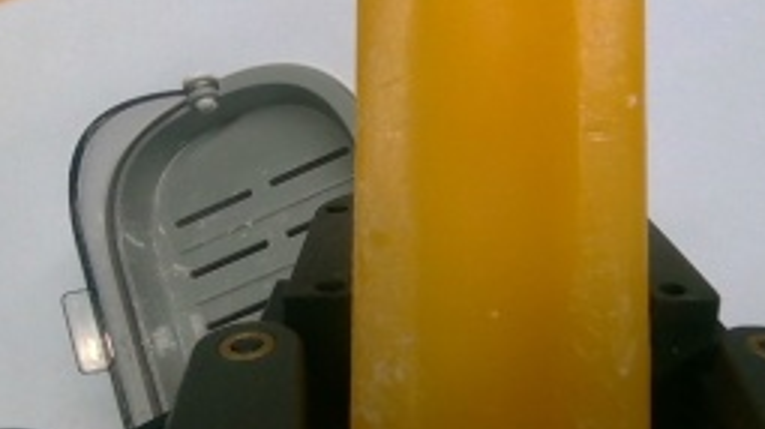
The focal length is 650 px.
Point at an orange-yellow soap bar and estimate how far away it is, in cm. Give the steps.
Location: (499, 301)
Edges: (355, 261), (643, 261)
Span in the image = 643 - 355 = 288 px
Real span ≈ 3.3 cm
Distance = focal length × real span / span in the image = 650 × 3.3 / 288 = 7.4 cm
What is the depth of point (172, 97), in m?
0.177
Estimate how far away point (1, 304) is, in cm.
20.4
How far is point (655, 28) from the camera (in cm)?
25.4
